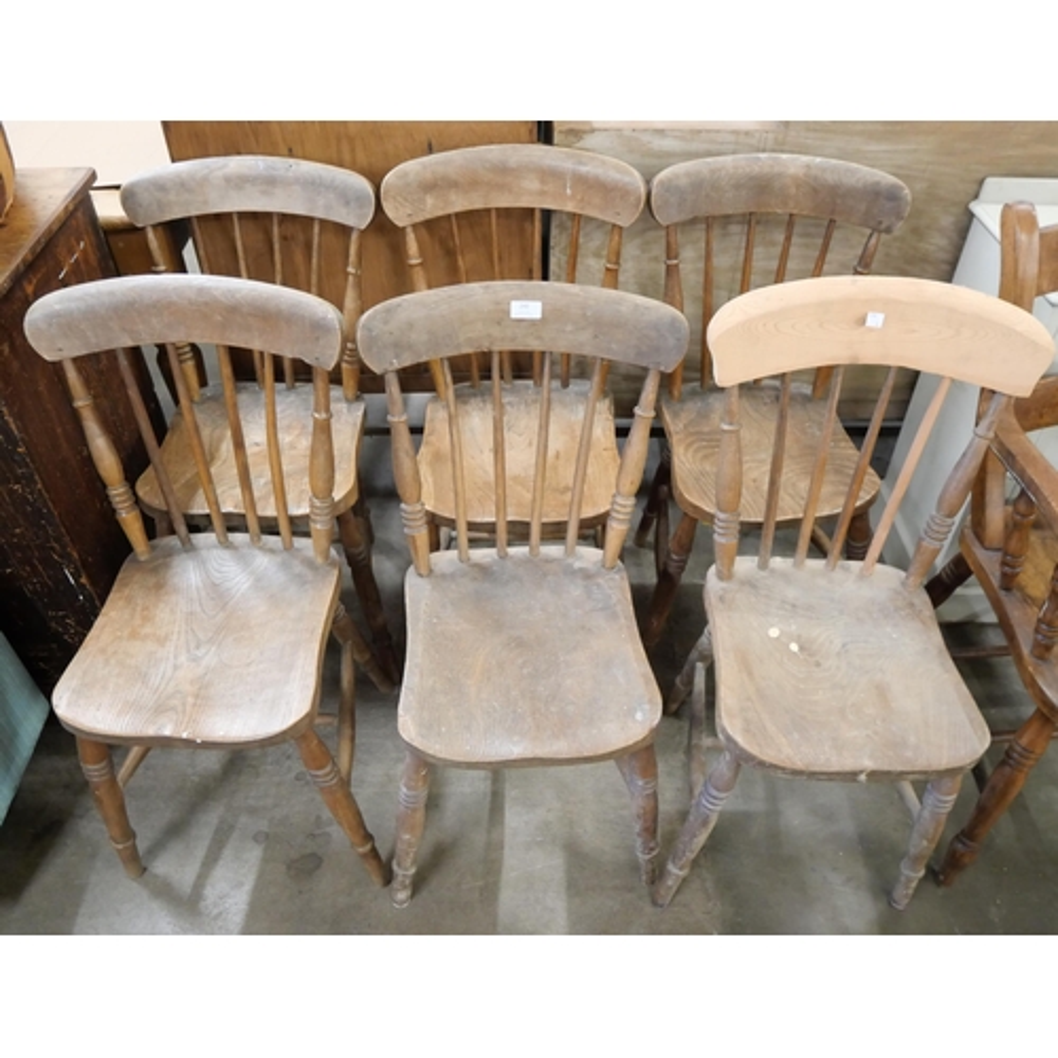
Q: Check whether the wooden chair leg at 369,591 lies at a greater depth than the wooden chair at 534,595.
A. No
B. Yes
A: B
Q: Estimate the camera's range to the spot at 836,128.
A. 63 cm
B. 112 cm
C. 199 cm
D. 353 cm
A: C
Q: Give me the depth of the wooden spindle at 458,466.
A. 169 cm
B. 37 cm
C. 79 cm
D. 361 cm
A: A
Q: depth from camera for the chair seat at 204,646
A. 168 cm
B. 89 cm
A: A
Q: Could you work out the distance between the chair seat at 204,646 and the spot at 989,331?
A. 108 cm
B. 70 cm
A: A
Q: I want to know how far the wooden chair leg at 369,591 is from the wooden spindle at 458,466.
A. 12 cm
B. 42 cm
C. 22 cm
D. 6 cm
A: B
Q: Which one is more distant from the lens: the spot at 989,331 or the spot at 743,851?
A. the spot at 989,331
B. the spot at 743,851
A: B
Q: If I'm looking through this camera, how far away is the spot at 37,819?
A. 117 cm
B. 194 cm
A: B
